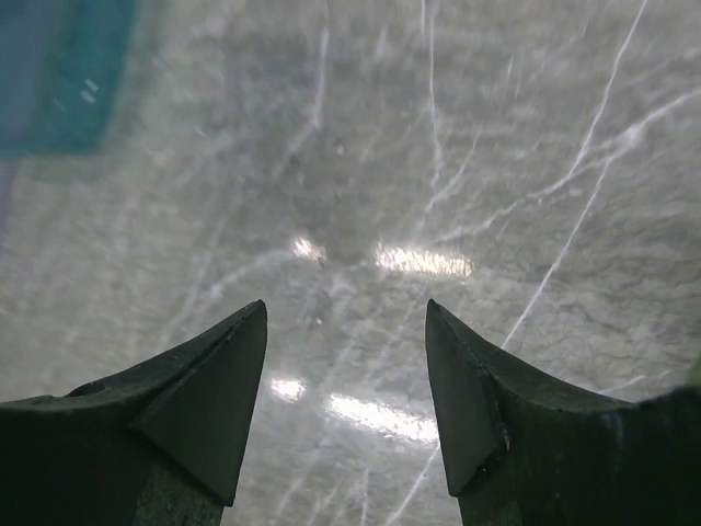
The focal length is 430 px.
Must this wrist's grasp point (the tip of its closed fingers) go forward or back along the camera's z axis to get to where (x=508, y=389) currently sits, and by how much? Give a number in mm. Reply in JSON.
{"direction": "back", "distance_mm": 72}

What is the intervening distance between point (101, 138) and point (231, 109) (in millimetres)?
202

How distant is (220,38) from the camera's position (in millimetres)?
475

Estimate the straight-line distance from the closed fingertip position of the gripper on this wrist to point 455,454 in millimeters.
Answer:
60

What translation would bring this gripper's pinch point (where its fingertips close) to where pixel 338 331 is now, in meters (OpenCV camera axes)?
(-0.012, 0.043, 0.225)

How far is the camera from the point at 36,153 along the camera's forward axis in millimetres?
582

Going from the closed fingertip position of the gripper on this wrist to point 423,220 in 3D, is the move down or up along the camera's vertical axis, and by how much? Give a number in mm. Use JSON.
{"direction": "up", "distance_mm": 52}

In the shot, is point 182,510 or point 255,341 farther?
point 255,341

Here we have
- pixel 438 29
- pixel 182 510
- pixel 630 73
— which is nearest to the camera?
pixel 182 510

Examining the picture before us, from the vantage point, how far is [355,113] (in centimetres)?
39.6

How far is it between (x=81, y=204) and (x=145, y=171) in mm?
111

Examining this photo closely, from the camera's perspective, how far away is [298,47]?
1.416 feet

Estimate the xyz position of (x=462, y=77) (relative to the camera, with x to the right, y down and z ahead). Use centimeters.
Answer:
(8.7, -15.4, 36.0)

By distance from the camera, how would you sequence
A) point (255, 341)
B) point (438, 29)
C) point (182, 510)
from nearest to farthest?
1. point (182, 510)
2. point (255, 341)
3. point (438, 29)

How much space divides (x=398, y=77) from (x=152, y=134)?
299 mm

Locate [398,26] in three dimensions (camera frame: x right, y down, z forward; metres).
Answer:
(0.036, -0.213, 0.390)

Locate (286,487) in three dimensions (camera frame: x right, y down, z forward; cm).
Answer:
(-6.4, 19.8, 37.5)

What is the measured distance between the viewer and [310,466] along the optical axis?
0.369 m

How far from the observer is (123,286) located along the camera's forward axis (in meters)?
0.486

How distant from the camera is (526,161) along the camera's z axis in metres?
0.331

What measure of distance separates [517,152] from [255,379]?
28.2 cm

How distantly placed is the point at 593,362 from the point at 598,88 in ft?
0.659

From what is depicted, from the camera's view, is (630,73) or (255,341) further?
(630,73)

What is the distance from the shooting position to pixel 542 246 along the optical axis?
12.56 inches

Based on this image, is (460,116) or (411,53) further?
(411,53)

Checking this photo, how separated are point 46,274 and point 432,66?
1.727ft

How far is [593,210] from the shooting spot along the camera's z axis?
1.013 feet
